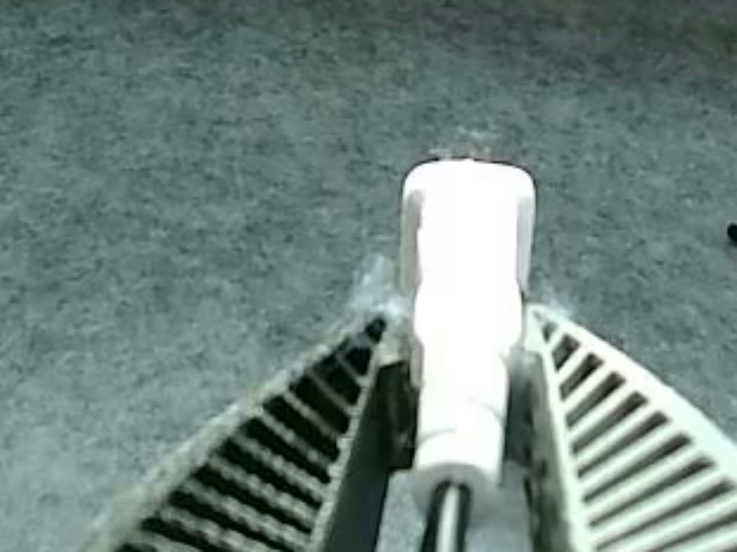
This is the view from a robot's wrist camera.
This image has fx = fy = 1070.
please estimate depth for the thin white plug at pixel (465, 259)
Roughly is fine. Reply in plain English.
The camera is separated from the thin white plug at pixel (465, 259) by 13 centimeters.

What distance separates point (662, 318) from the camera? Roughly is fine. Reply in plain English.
Relative to the camera, point (662, 318) sits at a depth of 25 centimeters.

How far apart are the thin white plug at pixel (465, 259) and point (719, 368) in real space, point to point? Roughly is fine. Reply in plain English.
In the real scene, the thin white plug at pixel (465, 259) and point (719, 368) are separated by 13 centimeters, point to point.

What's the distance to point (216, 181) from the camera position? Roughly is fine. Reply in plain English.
Point (216, 181) sits 26 centimeters from the camera.

